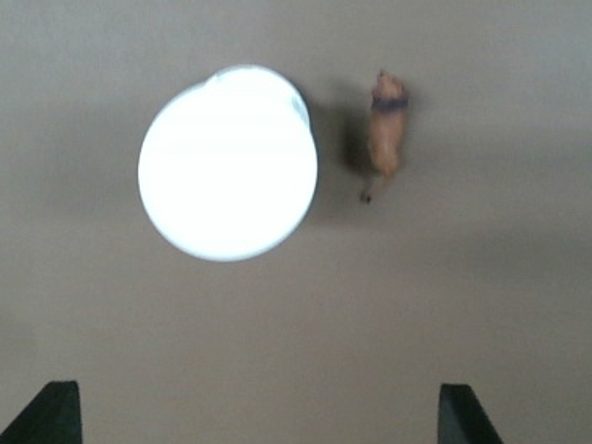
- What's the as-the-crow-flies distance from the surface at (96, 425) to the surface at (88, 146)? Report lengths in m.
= 0.311
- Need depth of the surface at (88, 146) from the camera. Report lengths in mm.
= 616
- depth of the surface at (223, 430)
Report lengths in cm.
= 68.1
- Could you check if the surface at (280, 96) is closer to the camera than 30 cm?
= No.
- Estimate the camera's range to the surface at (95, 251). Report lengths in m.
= 0.640
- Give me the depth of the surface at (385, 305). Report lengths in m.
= 0.643
